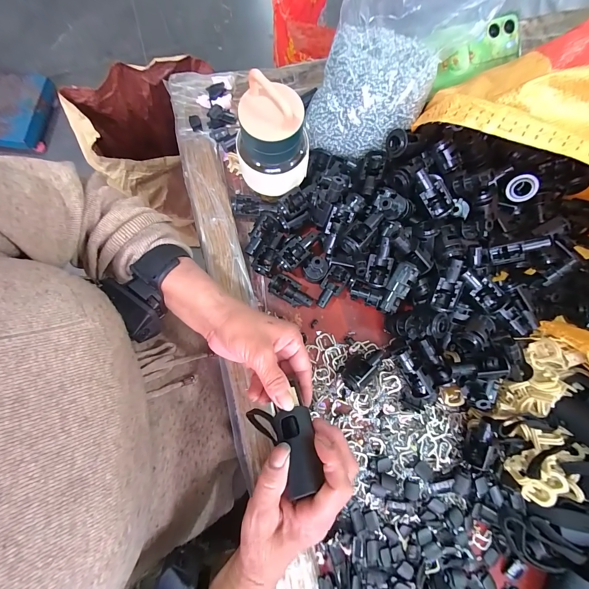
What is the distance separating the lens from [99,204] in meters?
0.256

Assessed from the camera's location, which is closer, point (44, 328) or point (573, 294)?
point (44, 328)

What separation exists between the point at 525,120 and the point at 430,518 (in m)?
0.384

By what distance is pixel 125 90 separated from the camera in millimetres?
604

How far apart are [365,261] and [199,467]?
0.275 metres

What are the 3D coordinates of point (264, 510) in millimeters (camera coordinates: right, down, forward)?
(-21, 154, 200)

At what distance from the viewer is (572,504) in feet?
0.934

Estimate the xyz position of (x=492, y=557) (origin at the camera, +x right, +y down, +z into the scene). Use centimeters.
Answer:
(20.8, 27.6, 29.7)

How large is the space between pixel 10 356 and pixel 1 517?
3.14 inches

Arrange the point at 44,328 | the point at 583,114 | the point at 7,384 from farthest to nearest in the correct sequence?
the point at 583,114, the point at 44,328, the point at 7,384

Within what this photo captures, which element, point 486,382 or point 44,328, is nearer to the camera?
point 44,328

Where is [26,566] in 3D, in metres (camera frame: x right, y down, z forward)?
(-0.134, 0.137, 0.138)

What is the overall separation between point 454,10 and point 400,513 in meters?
0.497

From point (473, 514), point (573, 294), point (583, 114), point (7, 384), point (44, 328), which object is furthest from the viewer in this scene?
point (573, 294)

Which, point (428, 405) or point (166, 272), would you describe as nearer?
point (166, 272)

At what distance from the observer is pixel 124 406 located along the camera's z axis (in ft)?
0.650

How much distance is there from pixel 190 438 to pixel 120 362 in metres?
0.123

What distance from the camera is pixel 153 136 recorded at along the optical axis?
0.703 metres

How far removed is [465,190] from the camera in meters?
0.302

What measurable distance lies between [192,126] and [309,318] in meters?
0.282

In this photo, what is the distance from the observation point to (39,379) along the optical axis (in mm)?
164

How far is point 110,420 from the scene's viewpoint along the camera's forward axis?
0.608 ft

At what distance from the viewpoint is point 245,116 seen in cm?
25.0
